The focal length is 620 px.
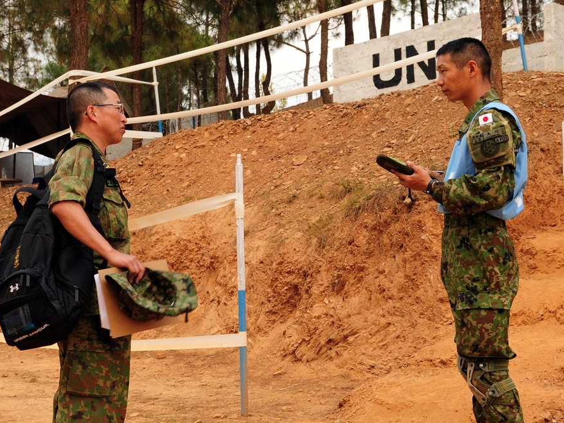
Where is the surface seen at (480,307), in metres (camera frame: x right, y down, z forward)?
(0.83, 0.40, 2.59)

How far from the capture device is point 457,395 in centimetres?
398

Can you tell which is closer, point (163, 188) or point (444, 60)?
point (444, 60)

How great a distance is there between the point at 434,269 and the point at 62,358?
3994mm

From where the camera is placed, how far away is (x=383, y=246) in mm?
6236

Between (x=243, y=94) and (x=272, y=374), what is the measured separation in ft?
55.4

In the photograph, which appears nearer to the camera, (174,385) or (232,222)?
(174,385)

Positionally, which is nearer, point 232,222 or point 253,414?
point 253,414

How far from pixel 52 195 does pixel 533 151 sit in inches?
218

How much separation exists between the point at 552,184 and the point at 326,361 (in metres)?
2.99

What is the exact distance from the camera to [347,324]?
5953mm

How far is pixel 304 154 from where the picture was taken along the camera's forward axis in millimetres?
9004

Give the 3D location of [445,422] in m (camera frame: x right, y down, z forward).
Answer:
(0.98, 1.27, 3.72)

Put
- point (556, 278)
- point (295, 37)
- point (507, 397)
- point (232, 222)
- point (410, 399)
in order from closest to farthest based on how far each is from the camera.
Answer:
point (507, 397)
point (410, 399)
point (556, 278)
point (232, 222)
point (295, 37)

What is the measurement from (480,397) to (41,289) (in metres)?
1.81

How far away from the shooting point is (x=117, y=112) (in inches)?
109

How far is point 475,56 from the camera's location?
9.31ft

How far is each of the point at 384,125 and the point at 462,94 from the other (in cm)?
604

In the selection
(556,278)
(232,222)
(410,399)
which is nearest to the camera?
(410,399)

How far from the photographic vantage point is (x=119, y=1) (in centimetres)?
1920

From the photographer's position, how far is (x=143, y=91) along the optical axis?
2422 cm

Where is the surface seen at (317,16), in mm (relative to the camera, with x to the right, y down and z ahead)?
(393, -2175, 6925)

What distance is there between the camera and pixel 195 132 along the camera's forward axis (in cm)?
1083
